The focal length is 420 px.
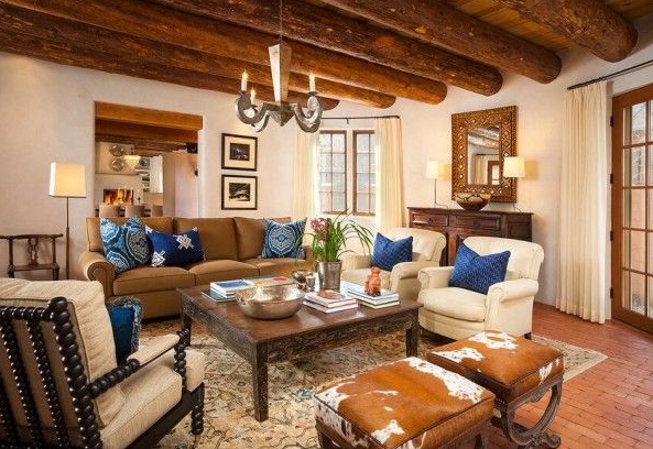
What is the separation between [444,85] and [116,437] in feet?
17.4

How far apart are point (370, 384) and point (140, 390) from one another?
0.86 meters

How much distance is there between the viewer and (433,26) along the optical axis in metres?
3.29

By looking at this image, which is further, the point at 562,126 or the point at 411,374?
the point at 562,126

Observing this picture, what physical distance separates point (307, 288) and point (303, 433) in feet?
3.71

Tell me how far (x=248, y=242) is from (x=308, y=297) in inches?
91.2

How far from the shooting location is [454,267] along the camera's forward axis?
3.48 metres

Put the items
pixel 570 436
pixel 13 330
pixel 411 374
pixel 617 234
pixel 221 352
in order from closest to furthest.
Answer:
pixel 13 330 < pixel 411 374 < pixel 570 436 < pixel 221 352 < pixel 617 234

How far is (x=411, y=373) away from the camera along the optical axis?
1.70m

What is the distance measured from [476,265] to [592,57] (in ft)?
8.58

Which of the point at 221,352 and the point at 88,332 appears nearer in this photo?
the point at 88,332

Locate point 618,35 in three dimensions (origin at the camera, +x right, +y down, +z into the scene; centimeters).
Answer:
(242, -157, 347)

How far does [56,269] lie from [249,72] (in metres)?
2.97

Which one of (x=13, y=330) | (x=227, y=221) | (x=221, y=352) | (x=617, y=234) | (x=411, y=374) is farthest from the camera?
(x=227, y=221)

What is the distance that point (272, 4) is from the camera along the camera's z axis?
3.22 metres

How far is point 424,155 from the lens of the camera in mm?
5896

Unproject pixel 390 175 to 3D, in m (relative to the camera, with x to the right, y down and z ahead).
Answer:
(0.94, -0.72, 6.14)

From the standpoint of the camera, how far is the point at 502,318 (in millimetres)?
2904

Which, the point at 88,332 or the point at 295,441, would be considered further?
the point at 295,441

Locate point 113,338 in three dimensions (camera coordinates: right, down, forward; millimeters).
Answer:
(-761, 408, 1506)

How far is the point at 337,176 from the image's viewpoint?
679cm

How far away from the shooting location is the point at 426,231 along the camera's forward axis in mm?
4133

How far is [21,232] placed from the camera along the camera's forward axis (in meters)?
4.71
